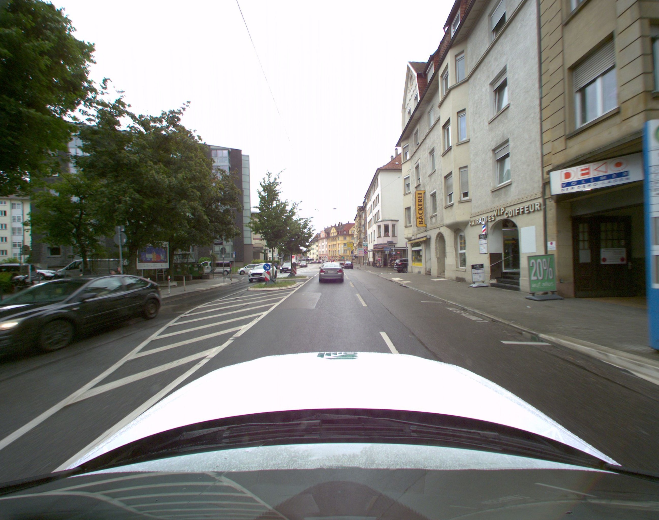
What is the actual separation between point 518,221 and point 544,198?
1382mm

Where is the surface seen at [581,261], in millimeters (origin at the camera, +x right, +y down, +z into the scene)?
(8395, 103, 8385)

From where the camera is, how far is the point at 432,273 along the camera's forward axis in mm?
19477

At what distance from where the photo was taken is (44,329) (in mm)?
4848

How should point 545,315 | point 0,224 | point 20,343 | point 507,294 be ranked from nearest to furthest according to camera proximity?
point 20,343 → point 545,315 → point 507,294 → point 0,224

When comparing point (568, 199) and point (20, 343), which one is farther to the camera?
point (568, 199)

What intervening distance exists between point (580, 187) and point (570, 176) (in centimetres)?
40

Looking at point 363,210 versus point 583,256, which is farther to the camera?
point 363,210

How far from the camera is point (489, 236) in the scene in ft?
39.5

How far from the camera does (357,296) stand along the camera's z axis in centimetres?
1029

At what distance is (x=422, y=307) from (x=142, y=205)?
14985 mm

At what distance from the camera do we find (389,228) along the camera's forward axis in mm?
39262

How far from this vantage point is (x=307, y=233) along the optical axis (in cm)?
1959

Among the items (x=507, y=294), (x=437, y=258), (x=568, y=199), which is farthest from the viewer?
(x=437, y=258)

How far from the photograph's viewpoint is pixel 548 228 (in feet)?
28.6

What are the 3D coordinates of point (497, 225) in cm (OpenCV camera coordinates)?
(797, -159, 1199)

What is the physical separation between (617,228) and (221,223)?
2513cm

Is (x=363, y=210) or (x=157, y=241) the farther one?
(x=363, y=210)

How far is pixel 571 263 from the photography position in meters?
8.44

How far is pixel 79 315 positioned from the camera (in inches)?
216

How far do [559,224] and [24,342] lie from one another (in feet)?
46.7

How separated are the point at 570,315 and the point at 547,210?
14.0 ft

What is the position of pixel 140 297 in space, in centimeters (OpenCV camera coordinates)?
(-559, 112, 712)
